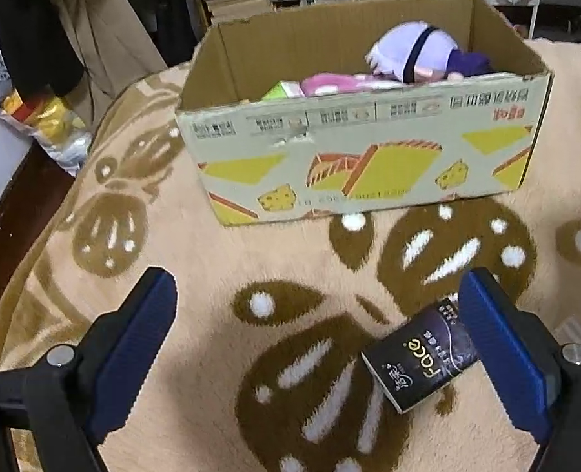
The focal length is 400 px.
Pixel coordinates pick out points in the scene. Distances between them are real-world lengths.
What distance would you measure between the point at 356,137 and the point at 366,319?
4.65 inches

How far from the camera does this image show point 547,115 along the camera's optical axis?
1.079 feet

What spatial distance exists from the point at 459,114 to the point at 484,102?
0.71 inches

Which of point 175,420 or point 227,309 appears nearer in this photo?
point 175,420

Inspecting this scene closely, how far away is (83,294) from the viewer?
1.046 feet

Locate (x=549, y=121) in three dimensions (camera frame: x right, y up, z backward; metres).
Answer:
(0.257, 0.105, -0.324)

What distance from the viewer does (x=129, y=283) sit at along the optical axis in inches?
12.43

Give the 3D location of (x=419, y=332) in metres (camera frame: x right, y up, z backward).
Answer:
(0.077, -0.060, -0.229)

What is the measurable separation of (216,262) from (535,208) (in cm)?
25.5

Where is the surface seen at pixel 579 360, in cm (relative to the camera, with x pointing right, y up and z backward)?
(6.1, -3.1, -6.7)

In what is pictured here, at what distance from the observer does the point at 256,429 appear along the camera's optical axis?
0.231m

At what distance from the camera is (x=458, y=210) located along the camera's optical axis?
0.952ft

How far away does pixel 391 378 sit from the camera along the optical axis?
21.9 centimetres

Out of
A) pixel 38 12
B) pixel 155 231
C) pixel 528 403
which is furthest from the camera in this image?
pixel 38 12

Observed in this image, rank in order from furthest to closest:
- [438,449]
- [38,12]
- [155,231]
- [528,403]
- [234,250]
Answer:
1. [38,12]
2. [155,231]
3. [234,250]
4. [438,449]
5. [528,403]

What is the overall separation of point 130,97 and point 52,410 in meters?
0.523

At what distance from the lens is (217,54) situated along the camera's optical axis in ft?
1.043

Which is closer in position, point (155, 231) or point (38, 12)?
point (155, 231)

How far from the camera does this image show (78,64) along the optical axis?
848 mm

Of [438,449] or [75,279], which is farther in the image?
[75,279]

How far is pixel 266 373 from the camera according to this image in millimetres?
250

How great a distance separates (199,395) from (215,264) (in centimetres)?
10.2

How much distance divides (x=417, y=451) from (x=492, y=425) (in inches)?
1.92
